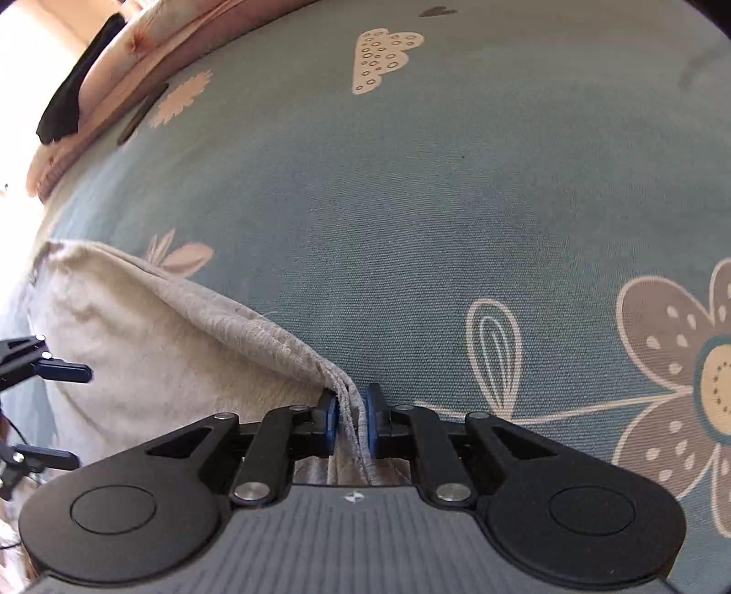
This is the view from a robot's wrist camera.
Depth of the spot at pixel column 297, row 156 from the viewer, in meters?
Depth: 0.235 meters.

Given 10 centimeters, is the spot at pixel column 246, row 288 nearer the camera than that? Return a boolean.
False

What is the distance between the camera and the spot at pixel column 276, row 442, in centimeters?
Somewhere near 7.6 centimeters.

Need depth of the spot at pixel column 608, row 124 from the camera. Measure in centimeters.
Roughly 14.5 centimeters from the viewpoint.

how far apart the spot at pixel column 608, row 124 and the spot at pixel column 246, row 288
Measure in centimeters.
Best guess: 26.1 centimeters.

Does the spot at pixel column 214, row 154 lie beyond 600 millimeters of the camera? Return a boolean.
False

